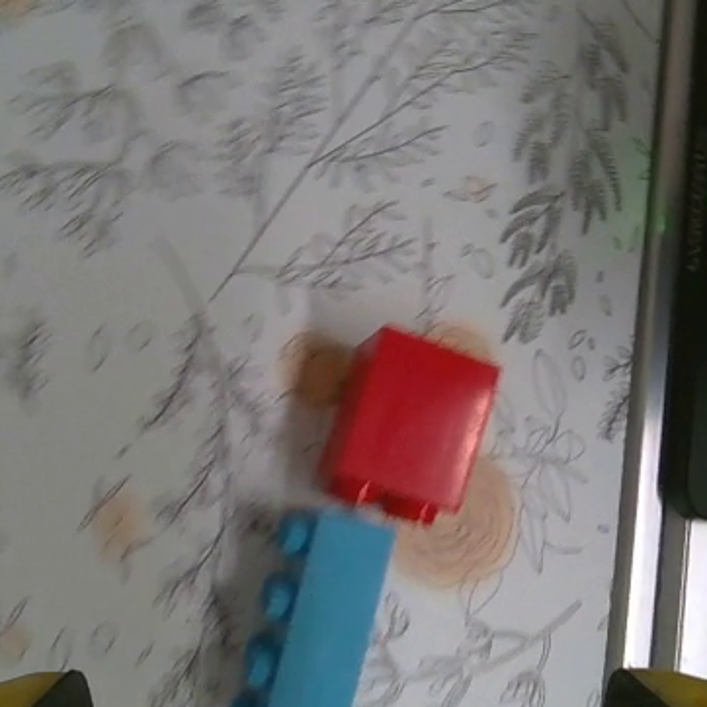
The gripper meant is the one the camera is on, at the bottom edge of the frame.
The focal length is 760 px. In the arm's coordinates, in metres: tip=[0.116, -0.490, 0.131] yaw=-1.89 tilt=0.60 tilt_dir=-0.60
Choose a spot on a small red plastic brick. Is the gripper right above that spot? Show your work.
Small red plastic brick: at (409, 424)
Where the gripper would land: (279, 615)
Gap right in the picture ≈ 0.031 m
Gap up in the picture ≈ 0.044 m
Picture right, in the arm's axes = (cos(yaw), sin(yaw)) = (cos(-1.89), sin(-1.89)) = (-0.314, -0.949)
Picture up, in the arm's axes = (-sin(yaw), cos(yaw)) = (0.949, -0.314)
Move = gap right · picture right + gap up · picture up = 0.031 · (-0.314, -0.949) + 0.044 · (0.949, -0.314) = (0.032, -0.043) m
New position = tip + move = (0.116, -0.490) + (0.032, -0.043) = (0.148, -0.533) m
Length of the move = √(0.032² + (-0.043)²) = 0.054 m
Lined up (within 0.02 m)? 0.054 ≥ 0.02, so no
